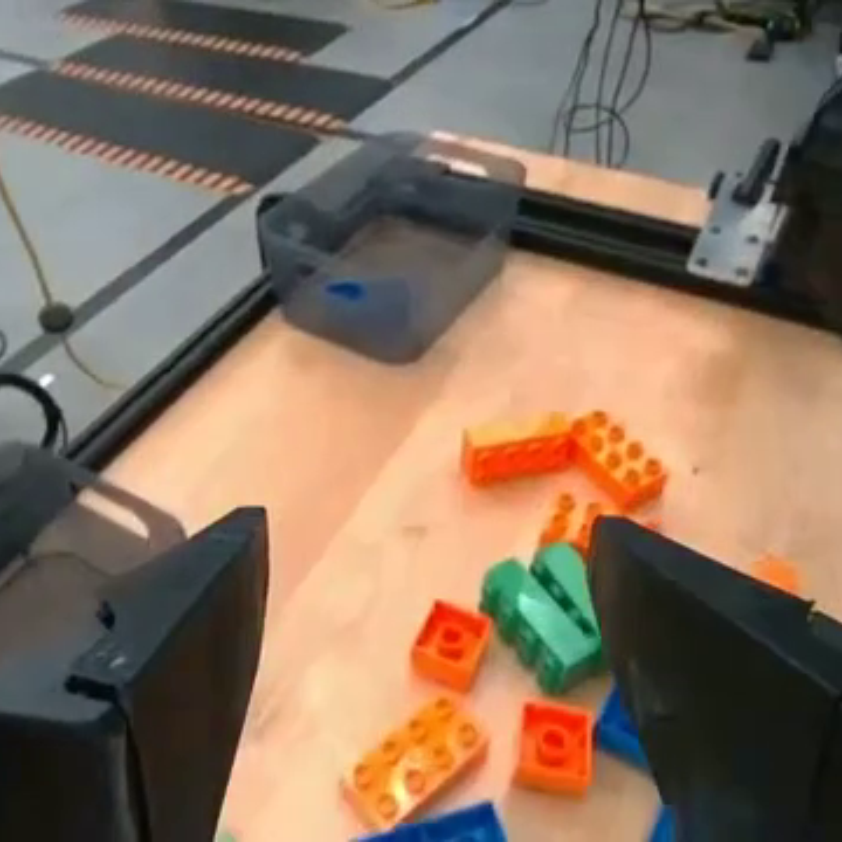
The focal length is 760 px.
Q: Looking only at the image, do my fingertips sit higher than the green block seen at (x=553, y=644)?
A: yes
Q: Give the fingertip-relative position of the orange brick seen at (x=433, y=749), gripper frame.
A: 0.021 m right, 0.199 m down, 0.177 m forward
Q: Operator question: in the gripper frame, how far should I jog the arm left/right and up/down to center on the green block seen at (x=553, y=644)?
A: 0.081 m right, 0.169 m down
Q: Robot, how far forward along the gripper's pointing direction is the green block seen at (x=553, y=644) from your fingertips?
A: 0.214 m
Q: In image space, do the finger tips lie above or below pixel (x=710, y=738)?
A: above
